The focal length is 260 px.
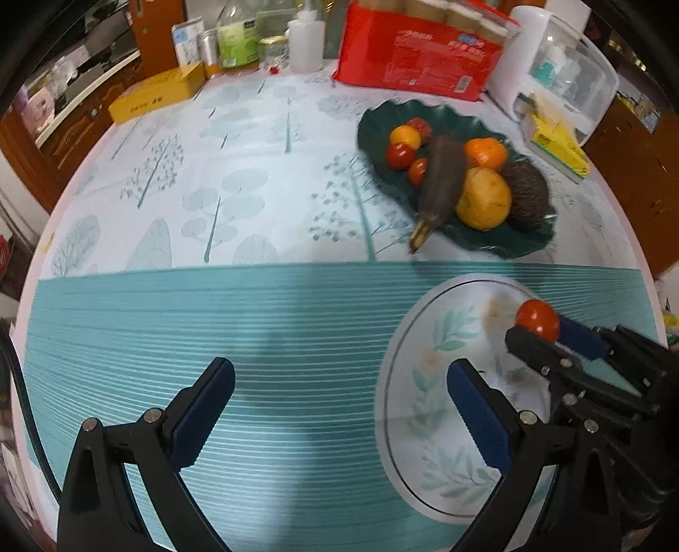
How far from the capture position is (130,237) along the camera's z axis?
0.187 metres

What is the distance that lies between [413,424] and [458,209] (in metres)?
0.171

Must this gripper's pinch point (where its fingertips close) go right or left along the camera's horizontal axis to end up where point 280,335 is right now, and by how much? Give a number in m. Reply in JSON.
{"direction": "left", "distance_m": 0.037}

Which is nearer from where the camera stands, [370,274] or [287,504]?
[287,504]

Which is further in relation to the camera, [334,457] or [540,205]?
[540,205]

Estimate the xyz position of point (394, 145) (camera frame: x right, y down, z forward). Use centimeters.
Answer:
(5.2, -13.2, 21.4)

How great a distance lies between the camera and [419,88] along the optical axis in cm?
32.8

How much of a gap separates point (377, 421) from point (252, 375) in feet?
0.275

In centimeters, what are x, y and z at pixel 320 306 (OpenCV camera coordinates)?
(-1.2, 1.3, 17.6)

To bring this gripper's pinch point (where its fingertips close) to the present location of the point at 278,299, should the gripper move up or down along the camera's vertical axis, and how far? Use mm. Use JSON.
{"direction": "up", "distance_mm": 27}

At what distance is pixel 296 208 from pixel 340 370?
13.3 centimetres

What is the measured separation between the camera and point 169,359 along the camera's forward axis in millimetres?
151

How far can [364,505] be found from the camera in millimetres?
123

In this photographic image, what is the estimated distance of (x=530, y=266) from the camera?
20.7cm

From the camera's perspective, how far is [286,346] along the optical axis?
16.3 centimetres

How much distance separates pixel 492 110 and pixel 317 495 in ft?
2.048

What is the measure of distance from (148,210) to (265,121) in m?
0.174

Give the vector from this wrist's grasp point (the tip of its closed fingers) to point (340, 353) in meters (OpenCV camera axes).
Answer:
(0.002, 0.007, 0.034)

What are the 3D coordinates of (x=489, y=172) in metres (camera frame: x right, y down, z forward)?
(0.126, -0.097, 0.176)

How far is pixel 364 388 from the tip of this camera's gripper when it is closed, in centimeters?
4.2

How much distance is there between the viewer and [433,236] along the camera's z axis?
20.7cm

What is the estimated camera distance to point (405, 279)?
18.9 centimetres

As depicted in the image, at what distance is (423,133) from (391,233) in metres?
0.136

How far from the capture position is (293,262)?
0.188m

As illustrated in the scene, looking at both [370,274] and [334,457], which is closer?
[334,457]
